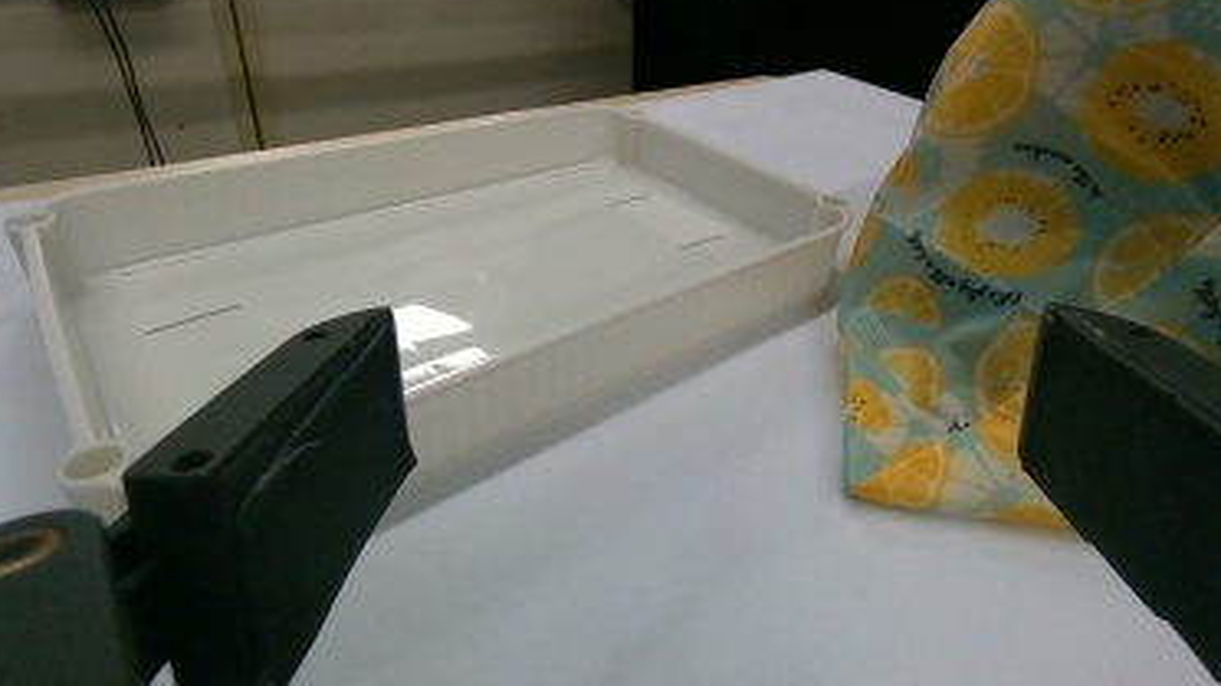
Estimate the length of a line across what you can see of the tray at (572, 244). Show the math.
Real span ≈ 30.0 cm
Edges: (49, 356), (835, 244)
Span in the image = √((835 − 49)² + (356 − 244)²) = 794 px
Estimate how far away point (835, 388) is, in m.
0.29
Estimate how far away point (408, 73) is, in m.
1.65
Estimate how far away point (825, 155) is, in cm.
53.0
